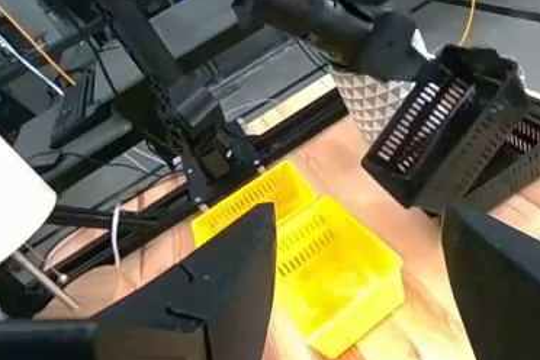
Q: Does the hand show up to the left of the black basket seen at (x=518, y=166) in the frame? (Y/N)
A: Y
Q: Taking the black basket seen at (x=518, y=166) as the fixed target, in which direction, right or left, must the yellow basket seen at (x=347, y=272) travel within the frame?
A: right
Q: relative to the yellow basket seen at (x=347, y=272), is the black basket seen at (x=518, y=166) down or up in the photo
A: up
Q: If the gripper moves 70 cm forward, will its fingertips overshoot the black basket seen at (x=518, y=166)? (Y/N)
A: Y
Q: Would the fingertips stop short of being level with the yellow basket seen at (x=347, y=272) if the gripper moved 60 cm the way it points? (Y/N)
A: N
